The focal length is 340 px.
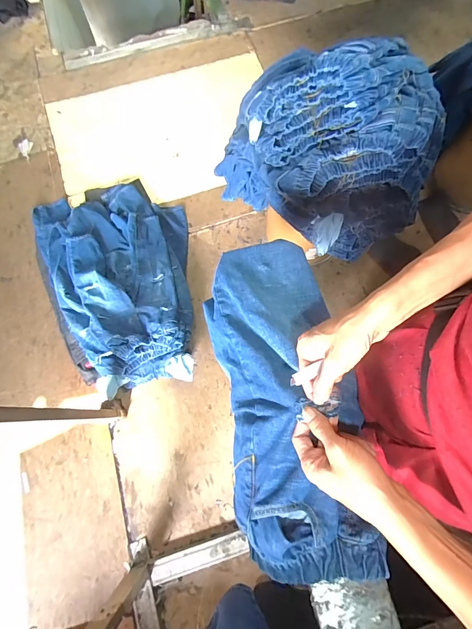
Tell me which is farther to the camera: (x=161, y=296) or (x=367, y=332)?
(x=161, y=296)

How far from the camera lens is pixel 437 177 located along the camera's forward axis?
1.64 metres

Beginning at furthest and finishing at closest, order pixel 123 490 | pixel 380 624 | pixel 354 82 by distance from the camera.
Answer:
pixel 123 490
pixel 354 82
pixel 380 624

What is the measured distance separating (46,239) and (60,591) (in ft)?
4.60

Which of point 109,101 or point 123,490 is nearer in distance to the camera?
point 123,490

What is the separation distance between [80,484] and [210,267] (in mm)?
1034

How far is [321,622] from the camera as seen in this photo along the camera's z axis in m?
0.42

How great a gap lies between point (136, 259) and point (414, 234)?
4.347 ft

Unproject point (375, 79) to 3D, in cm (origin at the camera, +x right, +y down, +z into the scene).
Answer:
(28.8, -48.6, 69.2)

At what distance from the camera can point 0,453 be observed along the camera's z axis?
1.40m

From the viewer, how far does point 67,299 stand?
4.471 feet

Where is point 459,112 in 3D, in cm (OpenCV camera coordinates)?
(93.6, -84.6, 140.2)

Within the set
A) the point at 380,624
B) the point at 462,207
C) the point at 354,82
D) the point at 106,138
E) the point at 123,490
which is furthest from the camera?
the point at 106,138

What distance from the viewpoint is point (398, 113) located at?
0.70 metres

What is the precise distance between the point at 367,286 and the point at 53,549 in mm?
1615

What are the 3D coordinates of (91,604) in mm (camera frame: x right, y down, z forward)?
(-499, 1004, 1160)

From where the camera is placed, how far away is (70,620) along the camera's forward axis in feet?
3.74

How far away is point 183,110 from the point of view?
6.094ft

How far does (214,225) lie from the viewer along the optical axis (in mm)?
1658

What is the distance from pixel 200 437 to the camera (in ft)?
4.37

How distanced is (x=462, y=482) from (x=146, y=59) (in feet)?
7.98

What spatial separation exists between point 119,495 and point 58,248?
1.08 m
